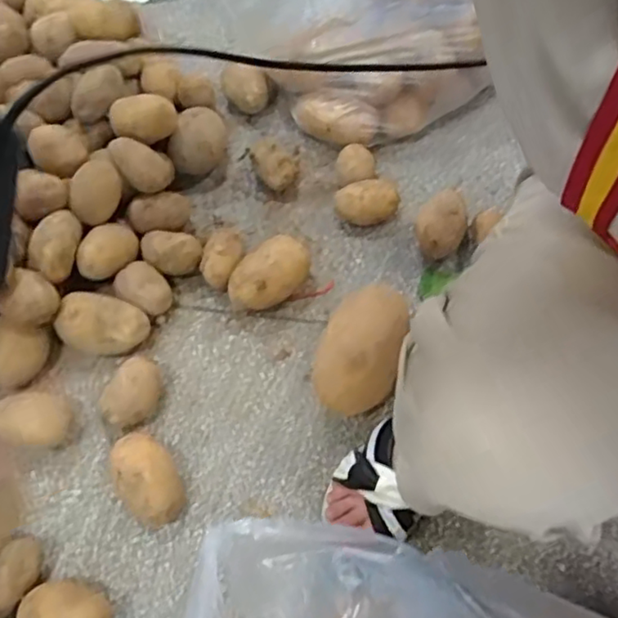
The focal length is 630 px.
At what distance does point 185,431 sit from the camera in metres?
0.75

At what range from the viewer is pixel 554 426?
0.28 m

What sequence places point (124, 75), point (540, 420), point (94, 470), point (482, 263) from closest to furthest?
1. point (540, 420)
2. point (482, 263)
3. point (94, 470)
4. point (124, 75)

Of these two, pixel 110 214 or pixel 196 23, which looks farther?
pixel 196 23

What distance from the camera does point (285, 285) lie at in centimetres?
77.8

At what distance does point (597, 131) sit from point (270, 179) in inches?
26.22

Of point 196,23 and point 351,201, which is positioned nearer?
point 351,201

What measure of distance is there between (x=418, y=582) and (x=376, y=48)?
69.6cm

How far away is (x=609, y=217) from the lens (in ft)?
0.92

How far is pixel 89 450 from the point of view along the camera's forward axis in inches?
29.28

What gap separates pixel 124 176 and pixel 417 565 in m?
0.63

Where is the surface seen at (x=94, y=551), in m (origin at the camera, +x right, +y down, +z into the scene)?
(-0.235, 0.265, 0.694)

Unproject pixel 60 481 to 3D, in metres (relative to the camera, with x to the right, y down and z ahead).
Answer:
(-0.285, 0.198, 0.729)

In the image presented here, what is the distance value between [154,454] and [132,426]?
0.180 feet

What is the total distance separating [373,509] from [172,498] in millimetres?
219

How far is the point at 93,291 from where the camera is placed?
814mm

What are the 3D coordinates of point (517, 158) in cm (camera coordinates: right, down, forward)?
(30.2, -21.7, 91.7)

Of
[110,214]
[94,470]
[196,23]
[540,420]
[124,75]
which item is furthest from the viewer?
[196,23]

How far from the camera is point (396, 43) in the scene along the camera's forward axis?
0.85 metres

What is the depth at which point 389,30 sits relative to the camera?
86.2cm

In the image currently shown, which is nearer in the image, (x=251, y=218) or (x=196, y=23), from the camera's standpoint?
(x=251, y=218)

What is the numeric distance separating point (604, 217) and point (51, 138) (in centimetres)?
78.8

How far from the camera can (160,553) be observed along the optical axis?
2.259ft
